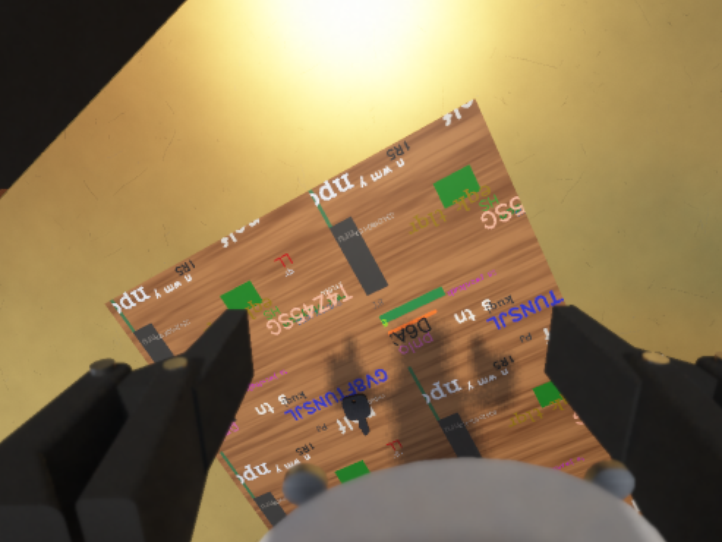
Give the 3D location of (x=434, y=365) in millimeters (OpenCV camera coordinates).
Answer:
(64, 82, 364)

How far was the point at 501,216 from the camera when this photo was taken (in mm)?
326

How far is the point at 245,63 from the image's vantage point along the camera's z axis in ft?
1.005

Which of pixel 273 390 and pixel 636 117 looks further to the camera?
pixel 273 390

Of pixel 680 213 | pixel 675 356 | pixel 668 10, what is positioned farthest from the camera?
pixel 675 356

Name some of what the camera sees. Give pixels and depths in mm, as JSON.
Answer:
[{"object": "key", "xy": [358, 410], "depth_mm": 376}]

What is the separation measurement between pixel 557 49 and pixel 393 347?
0.846ft

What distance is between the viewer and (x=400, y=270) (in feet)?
1.122

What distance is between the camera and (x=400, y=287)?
34.6 centimetres

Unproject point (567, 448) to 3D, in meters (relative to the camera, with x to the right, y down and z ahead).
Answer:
(0.188, 0.162, 0.380)

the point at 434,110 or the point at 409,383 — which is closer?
the point at 434,110

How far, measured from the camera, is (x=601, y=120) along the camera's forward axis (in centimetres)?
30.5

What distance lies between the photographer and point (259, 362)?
0.372 meters

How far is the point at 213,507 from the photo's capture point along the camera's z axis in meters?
0.421

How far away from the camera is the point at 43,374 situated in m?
0.388

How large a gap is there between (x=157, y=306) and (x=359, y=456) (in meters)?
0.227

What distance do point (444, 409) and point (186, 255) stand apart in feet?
0.854

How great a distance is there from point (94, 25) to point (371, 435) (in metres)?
0.584
